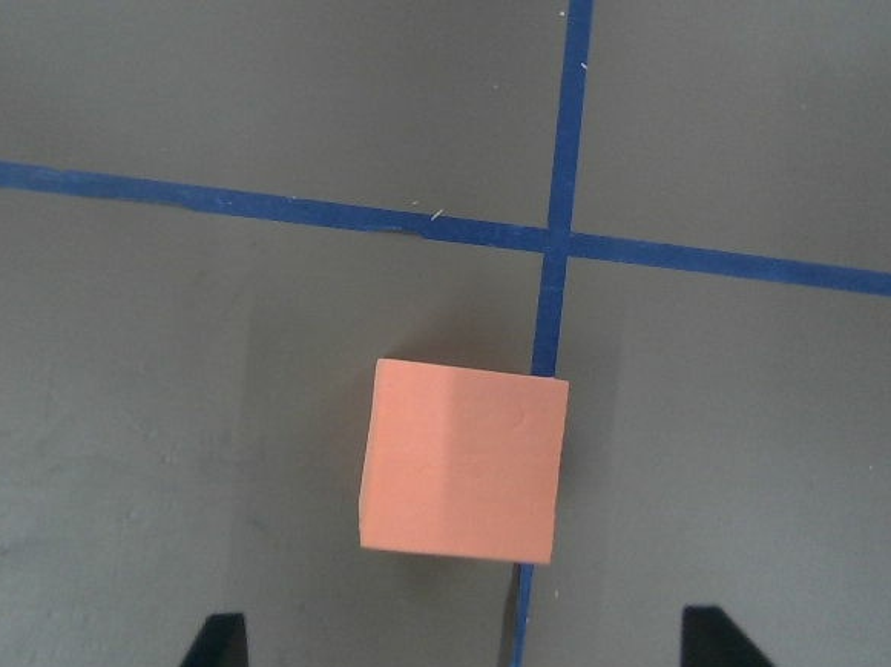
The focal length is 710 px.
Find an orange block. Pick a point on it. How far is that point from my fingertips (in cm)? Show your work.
Where the fingertips would meet: at (459, 627), depth ≈ 16.0 cm
Orange block: at (462, 451), depth ≈ 22.6 cm
Forward = object depth - fingertip depth = 22.6 - 16.0 = 6.6 cm
Right of the fingertips ≈ 0.6 cm
Down from the fingertips ≈ -3.2 cm
Total distance = √(forward² + right² + down²) = √(6.6² + 0.6² + (-3.2)²) = 7.4 cm
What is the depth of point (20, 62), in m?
0.270
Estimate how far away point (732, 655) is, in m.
0.123
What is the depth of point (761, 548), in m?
0.294
